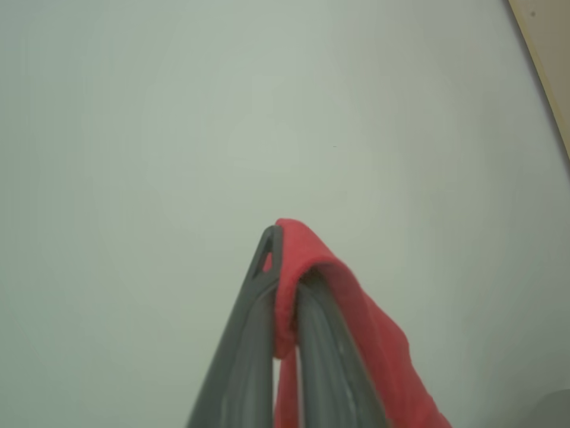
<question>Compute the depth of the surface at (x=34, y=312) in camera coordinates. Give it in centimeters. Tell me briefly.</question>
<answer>Looking through the camera, the surface at (x=34, y=312) is about 34 centimeters away.</answer>
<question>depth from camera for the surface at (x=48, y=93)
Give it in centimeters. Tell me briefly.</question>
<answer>The estimated depth of the surface at (x=48, y=93) from the camera is 38 centimeters.</answer>
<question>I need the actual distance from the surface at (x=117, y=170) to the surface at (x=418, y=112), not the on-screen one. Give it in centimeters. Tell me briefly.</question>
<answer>A string stretched from the surface at (x=117, y=170) to the surface at (x=418, y=112) would measure 57 centimeters.</answer>
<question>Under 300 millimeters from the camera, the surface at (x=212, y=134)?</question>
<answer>No</answer>
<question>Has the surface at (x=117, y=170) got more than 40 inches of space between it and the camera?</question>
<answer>No</answer>
